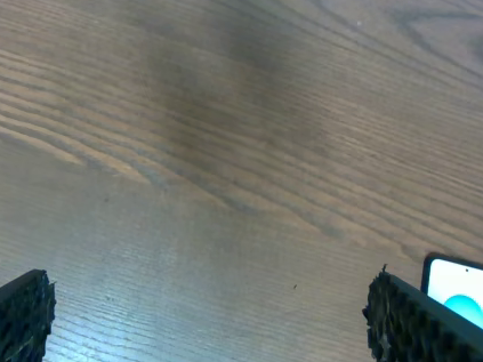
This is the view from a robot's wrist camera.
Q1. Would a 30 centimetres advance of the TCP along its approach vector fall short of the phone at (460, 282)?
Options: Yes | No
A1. No

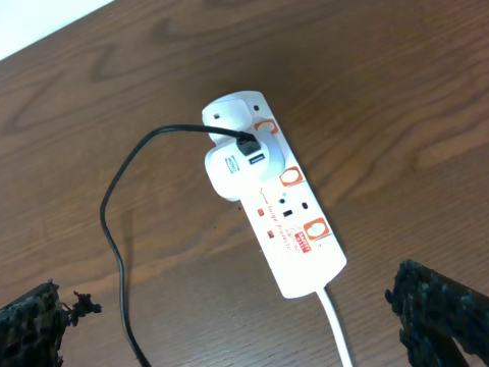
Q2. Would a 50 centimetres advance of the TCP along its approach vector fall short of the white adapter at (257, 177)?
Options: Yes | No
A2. No

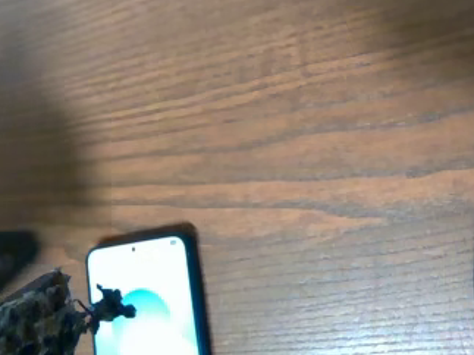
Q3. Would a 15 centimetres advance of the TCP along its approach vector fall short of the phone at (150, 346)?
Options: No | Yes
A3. No

